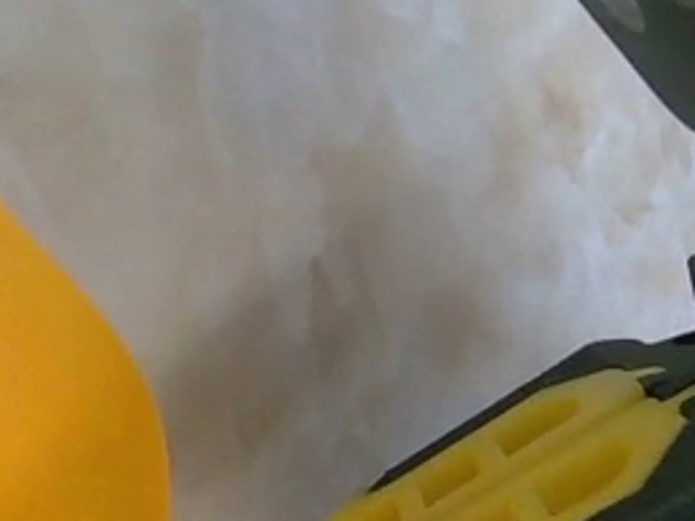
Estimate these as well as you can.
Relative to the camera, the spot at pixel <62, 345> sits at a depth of 0.130 m.
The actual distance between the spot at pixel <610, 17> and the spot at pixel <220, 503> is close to 0.083 m.
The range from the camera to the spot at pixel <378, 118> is 0.193 m.
